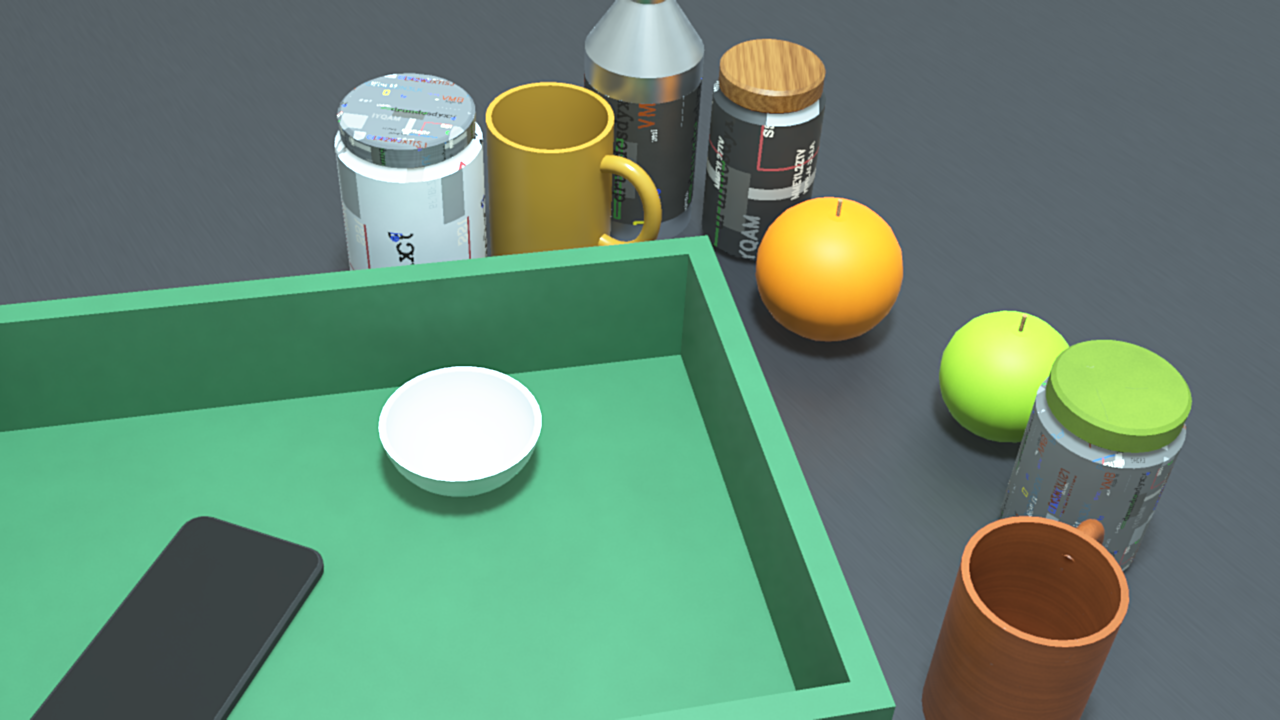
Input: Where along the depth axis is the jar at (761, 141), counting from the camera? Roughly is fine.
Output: 32 inches.
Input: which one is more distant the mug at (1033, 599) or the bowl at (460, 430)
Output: The bowl.
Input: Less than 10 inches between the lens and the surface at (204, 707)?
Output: No.
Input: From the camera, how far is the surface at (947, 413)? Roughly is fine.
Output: 31 inches.
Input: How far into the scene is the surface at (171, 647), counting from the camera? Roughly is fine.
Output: 25 inches.
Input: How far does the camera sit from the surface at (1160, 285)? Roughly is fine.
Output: 34 inches.
